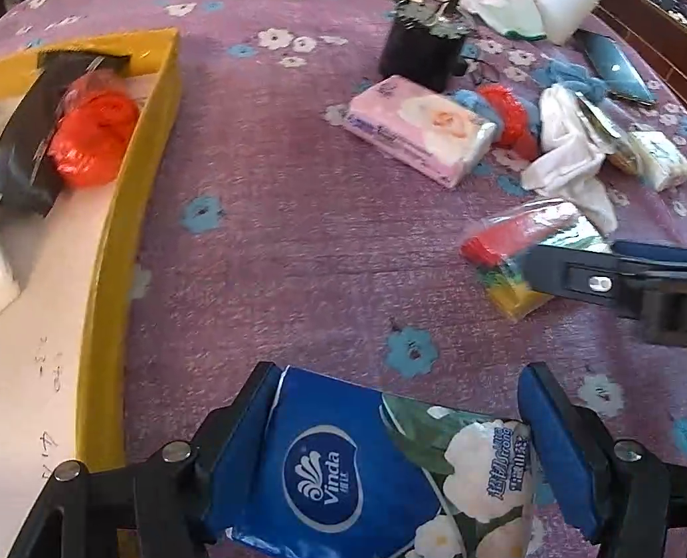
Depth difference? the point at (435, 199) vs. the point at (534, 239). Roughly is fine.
4 cm.

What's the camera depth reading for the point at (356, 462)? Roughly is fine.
9 cm.

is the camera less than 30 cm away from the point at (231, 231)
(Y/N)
Y.

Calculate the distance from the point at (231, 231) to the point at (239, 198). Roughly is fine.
2 cm.

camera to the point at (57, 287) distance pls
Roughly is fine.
15 cm.

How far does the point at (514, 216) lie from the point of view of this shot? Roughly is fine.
19 cm.

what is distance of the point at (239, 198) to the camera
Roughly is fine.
20 cm.

